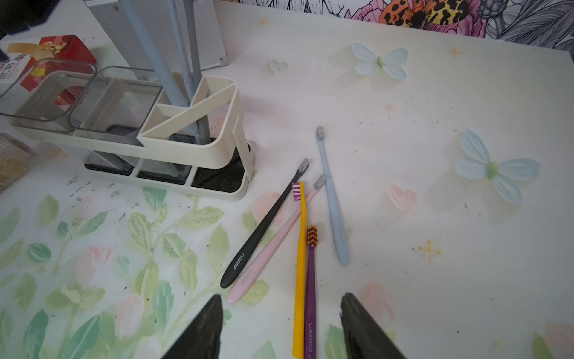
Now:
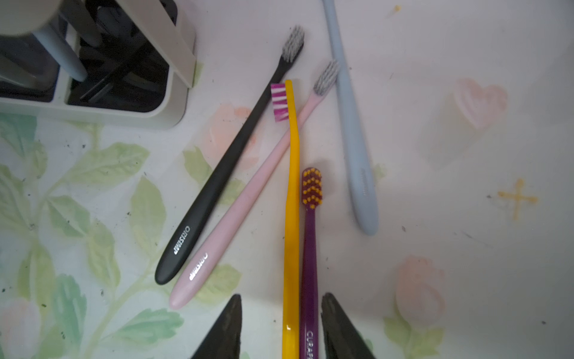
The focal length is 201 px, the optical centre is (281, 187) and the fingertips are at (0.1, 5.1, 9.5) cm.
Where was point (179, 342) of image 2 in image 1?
[228, 330]
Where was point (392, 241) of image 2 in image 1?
[359, 271]
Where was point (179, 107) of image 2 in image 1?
[244, 191]
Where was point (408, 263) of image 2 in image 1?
[369, 286]
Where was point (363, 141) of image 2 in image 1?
[340, 214]
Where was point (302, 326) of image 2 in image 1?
[306, 319]
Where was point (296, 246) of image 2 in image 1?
[302, 271]
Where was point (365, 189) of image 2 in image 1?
[342, 239]
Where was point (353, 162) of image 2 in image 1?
[334, 224]
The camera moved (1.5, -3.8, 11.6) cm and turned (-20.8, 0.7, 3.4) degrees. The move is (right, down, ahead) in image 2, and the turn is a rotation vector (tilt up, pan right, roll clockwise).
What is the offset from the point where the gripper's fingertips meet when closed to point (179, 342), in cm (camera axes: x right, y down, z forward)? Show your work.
In image 1: (228, 330)
Lens distortion: small
Corrected for the turn = (228, 330) rotated by (20.8, -0.7, -3.4) degrees = (239, 242)
Disparity in y = 242 − 342 = -100 px
Pixels from centre = 242 − 187 = 55 px
Depth = (focal length × move down − pixels from centre × move ahead) / disparity = (201 × (-3.8) − 55 × 11.6) / (-100) = (-763.8 − 638) / (-100) = -1401.8 / (-100) = 14.0 cm
Right of the camera ≈ -7.1 cm
Down from the camera ≈ 10.1 cm
Offset = (right, down, depth) − fingertips = (-7.1, 10.1, 14.0) − (0.1, 5.1, 9.5) = (-7.2, 5.0, 4.5) cm
Between the fingers? no
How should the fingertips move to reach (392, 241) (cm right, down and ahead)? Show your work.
In image 1: (359, 271)
Lens distortion: small, but non-square pixels can throw off triangulation
Estimated depth ≈ 13.8 cm
Right of the camera ≈ 7.6 cm
Down from the camera ≈ 3.5 cm
Offset = (right, down, depth) − fingertips = (7.6, 3.5, 13.8) − (0.1, 5.1, 9.5) = (7.5, -1.6, 4.3) cm
Between the fingers? no
